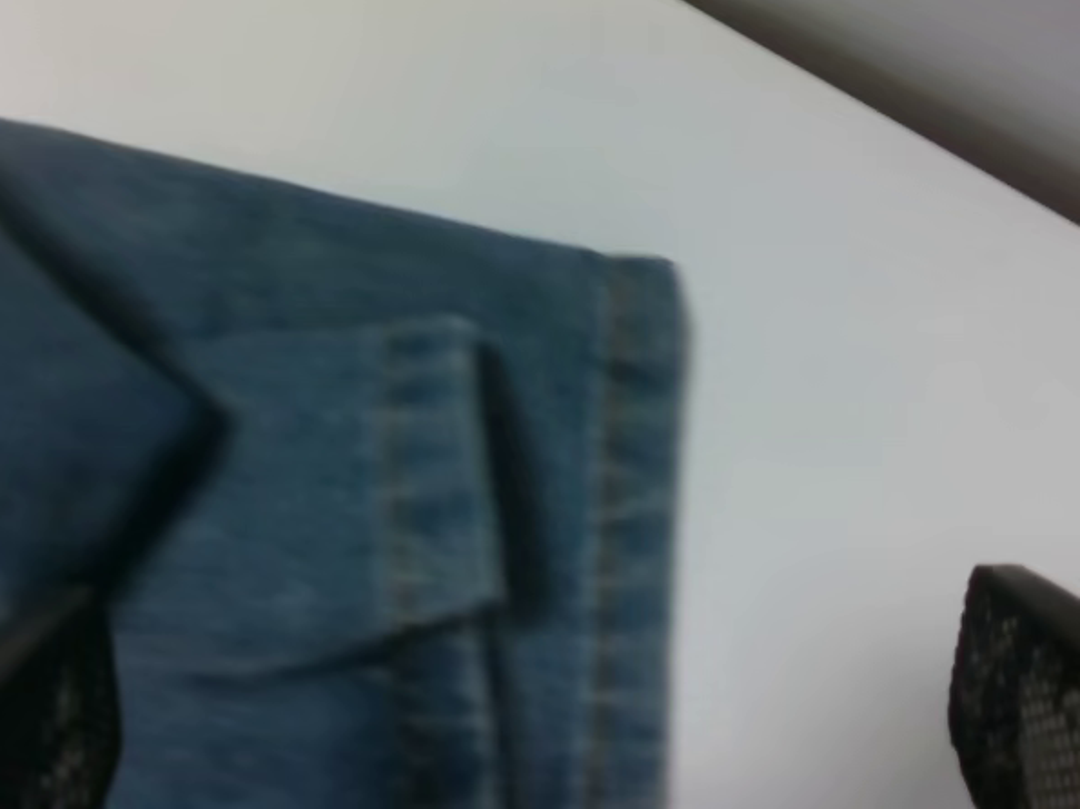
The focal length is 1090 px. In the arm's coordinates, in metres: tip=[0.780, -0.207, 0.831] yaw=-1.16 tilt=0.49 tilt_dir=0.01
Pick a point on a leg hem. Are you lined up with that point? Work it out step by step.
Leg hem: at (438, 528)
Spot straight below the gripper: (431, 571)
Gap right in the picture ≈ 0.001 m
Gap up in the picture ≈ 0.008 m
Picture right, in the arm's axes = (cos(yaw), sin(yaw)) = (cos(-1.16), sin(-1.16)) = (0.399, -0.917)
Picture up, in the arm's axes = (-sin(yaw), cos(yaw)) = (0.917, 0.399)
Move = gap right × picture right + gap up × picture up = 0.001 × (0.399, -0.917) + 0.008 × (0.917, 0.399) = (0.008, 0.002) m
New position = tip + move = (0.780, -0.207) + (0.008, 0.002) = (0.788, -0.205) m
Distance to move = √(0.008² + 0.002²) = 0.008 m
Lined up (within 0.02 m)? 0.008 < 0.02, so yes
